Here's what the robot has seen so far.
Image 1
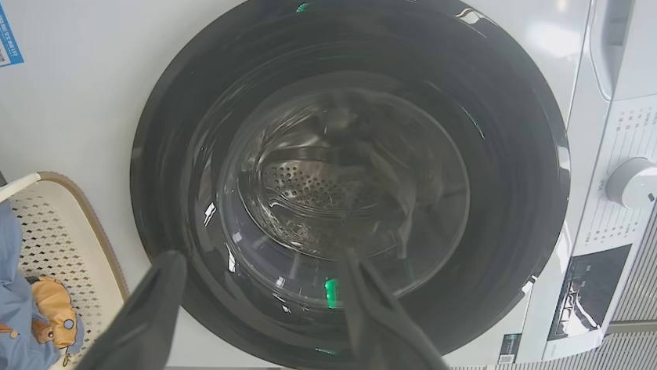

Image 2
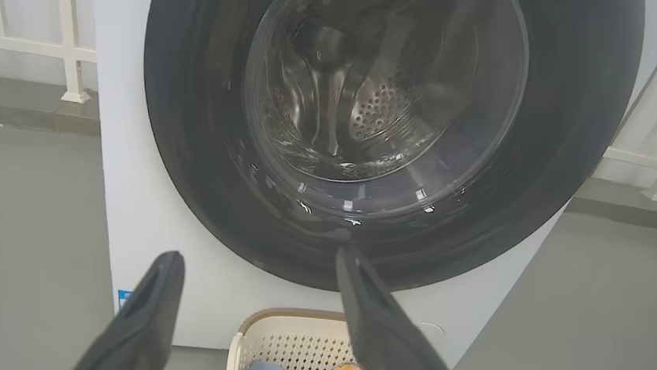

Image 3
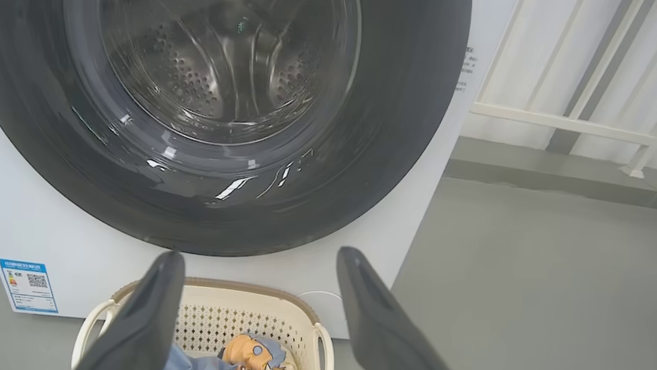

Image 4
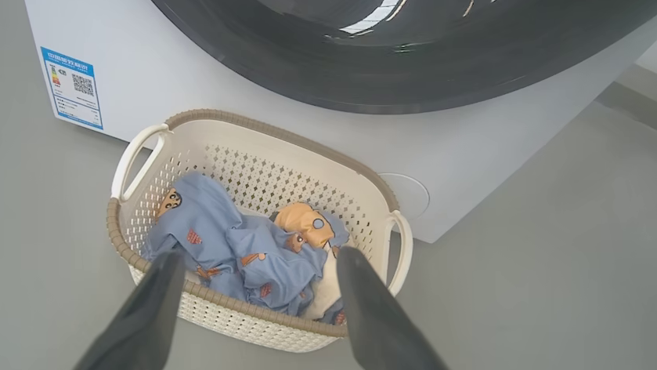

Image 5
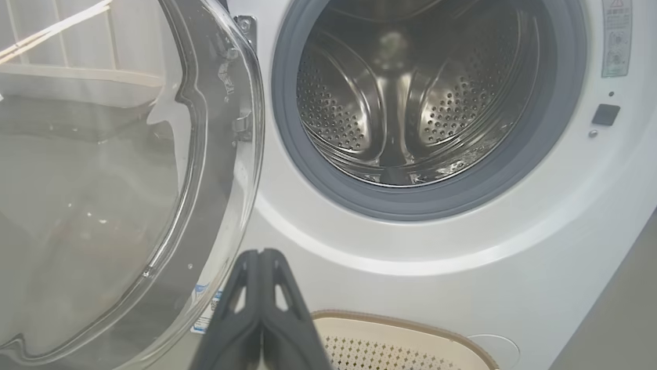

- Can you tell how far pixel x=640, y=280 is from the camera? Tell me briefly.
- Pixel x=640, y=280 appears at a camera distance of 95.4 cm.
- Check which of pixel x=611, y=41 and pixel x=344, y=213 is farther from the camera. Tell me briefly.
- For pixel x=611, y=41 versus pixel x=344, y=213, the deeper object is pixel x=344, y=213.
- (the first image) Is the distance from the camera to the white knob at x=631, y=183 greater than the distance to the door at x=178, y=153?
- yep
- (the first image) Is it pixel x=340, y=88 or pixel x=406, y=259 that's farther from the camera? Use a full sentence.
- Between pixel x=340, y=88 and pixel x=406, y=259, the one lying at greater depth is pixel x=406, y=259.
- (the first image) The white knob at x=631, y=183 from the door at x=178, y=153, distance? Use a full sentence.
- The actual distance between the white knob at x=631, y=183 and the door at x=178, y=153 is close to 48.2 cm.
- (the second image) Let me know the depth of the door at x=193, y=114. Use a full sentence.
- The estimated depth of the door at x=193, y=114 from the camera is 36.1 cm.
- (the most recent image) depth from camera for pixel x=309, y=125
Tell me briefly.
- The picture puts pixel x=309, y=125 at a depth of 47.2 cm.
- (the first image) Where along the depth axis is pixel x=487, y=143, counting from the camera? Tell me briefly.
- Pixel x=487, y=143 appears at a camera distance of 41.0 cm.
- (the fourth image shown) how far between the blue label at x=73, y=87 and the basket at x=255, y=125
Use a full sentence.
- Taking depth into account, the blue label at x=73, y=87 and the basket at x=255, y=125 are 23.1 cm apart.
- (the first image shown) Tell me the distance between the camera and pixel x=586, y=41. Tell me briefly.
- The range from the camera to pixel x=586, y=41 is 38.8 cm.
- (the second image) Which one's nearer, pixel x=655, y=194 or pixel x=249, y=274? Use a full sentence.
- Of pixel x=655, y=194 and pixel x=249, y=274, the camera is closer to pixel x=249, y=274.
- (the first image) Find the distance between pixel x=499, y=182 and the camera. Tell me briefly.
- Pixel x=499, y=182 sits 42.8 cm from the camera.
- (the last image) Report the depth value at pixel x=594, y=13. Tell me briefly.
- In camera coordinates, pixel x=594, y=13 has a depth of 39.4 cm.
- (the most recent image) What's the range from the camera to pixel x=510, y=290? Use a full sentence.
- Seen from the camera, pixel x=510, y=290 lies at a depth of 53.6 cm.
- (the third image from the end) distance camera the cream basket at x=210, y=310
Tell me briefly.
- The cream basket at x=210, y=310 sits 54.1 cm from the camera.
